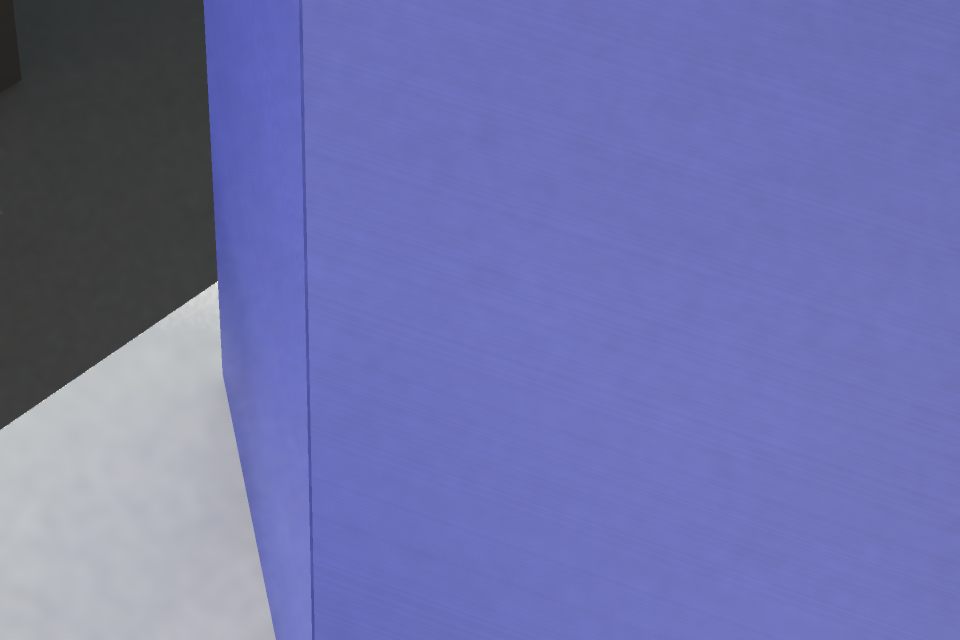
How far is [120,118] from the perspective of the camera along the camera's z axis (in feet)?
7.974

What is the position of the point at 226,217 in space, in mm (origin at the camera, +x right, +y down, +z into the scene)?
(-103, -42, 1101)

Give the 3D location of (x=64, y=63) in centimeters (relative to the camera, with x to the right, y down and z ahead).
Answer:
(-38.2, -23.6, 248.5)

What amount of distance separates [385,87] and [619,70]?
0.075m

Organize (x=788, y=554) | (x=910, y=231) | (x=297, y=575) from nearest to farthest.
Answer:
1. (x=910, y=231)
2. (x=788, y=554)
3. (x=297, y=575)

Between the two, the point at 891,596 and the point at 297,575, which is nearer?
the point at 891,596

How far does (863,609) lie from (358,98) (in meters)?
0.218

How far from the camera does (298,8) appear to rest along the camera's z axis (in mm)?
769

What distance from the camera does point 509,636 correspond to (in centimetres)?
89.4

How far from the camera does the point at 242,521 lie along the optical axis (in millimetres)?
1162

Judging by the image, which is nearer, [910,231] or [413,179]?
[910,231]

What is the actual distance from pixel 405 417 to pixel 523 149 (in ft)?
0.416

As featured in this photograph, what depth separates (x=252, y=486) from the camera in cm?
113.8

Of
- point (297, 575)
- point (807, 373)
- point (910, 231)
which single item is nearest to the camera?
point (910, 231)

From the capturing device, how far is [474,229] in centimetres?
78.0

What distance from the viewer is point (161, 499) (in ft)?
3.840

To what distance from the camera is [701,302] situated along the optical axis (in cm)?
76.1

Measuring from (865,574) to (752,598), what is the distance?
4.3 cm

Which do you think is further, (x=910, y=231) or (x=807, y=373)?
(x=807, y=373)

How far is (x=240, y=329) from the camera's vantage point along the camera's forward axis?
1100mm

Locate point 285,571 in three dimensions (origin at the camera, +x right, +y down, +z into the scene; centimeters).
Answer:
(-7.4, 9.6, 103.2)

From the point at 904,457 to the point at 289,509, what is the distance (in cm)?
29.0

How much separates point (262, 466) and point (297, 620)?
0.090 meters
